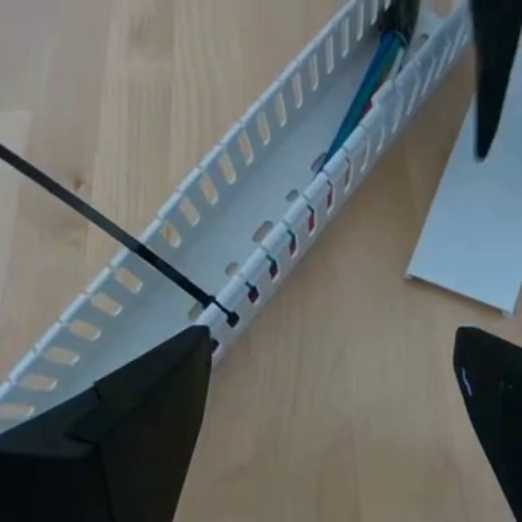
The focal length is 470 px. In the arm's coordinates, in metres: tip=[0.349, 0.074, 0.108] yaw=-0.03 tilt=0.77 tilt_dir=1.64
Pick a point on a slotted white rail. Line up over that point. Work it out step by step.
Slotted white rail: pixel (245, 215)
Spot straight below the gripper: (344, 409)
Offset right in the image: about -0.048 m
Offset up in the image: about 0.099 m
Image right, in the arm's axes = (cos(yaw), sin(yaw)) = (cos(-0.03), sin(-0.03)) = (1.000, -0.030)
Image up, in the arm's axes = (-sin(yaw), cos(yaw)) = (0.030, 1.000)
Move = offset right * image right + offset up * image up = -0.048 * (1.000, -0.030) + 0.099 * (0.030, 1.000) = (-0.045, 0.100) m
Target = tip + move = (0.349, 0.074) + (-0.045, 0.100) = (0.304, 0.174) m
Distance to move = sqrt((-0.045)^2 + 0.100^2) = 0.110 m
Lined up before the move (within 0.02 m)? 0.110 >= 0.02, so no
